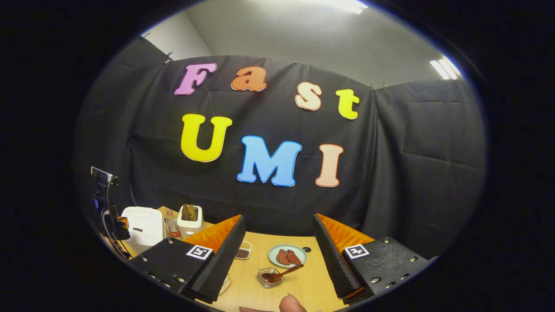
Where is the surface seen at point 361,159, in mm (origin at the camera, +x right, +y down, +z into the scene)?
(589, 0, 860)

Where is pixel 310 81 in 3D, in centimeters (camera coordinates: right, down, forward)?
(22.0, -60.3, 79.4)

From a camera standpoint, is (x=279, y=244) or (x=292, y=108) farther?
(x=292, y=108)

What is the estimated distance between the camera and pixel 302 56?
79.5 cm

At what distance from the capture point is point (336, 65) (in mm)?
843

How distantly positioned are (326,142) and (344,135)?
0.15 metres

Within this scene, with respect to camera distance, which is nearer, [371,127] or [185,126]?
[185,126]

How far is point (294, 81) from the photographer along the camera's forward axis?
777 mm

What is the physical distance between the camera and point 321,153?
81.6 centimetres

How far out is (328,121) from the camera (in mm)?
815

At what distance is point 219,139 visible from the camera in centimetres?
73.4

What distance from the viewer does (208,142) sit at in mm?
724

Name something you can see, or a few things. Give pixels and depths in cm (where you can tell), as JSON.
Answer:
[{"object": "small clear holder", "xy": [269, 278]}, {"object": "small bottle", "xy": [172, 226], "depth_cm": 42.0}, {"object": "wooden table", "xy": [311, 281]}, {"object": "rice cooker", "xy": [141, 225]}]

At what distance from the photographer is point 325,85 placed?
2.657ft

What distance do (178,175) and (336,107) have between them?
1135mm

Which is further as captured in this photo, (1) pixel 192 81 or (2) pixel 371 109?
(2) pixel 371 109

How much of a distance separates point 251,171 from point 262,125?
11.88 inches

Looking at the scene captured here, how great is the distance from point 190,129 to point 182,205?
55.9 centimetres
